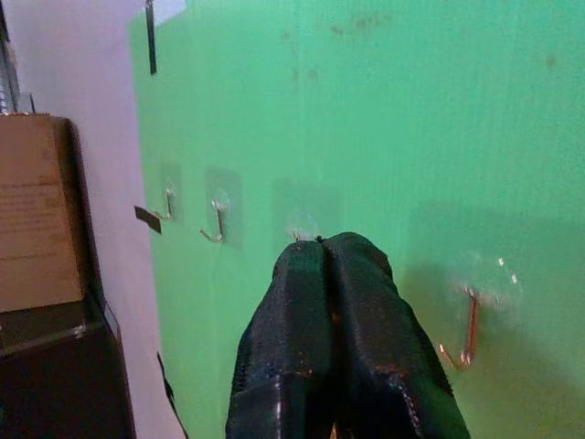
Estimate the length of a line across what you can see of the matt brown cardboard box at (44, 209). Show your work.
Physical span ≈ 41.9 cm
Edges: (44, 115), (44, 305)
Span in the image = 305 - 115 = 190 px
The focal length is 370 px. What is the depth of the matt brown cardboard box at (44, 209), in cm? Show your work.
Distance from the camera = focal length · physical span / span in the image = 370 · 41.9 / 190 = 81.6 cm
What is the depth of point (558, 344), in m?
0.098
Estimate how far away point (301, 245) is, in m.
0.091
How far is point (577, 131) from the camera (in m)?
0.087
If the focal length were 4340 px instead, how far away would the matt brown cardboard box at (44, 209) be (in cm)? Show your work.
Distance from the camera = focal length · physical span / span in the image = 4340 · 41.9 / 190 = 957.1 cm
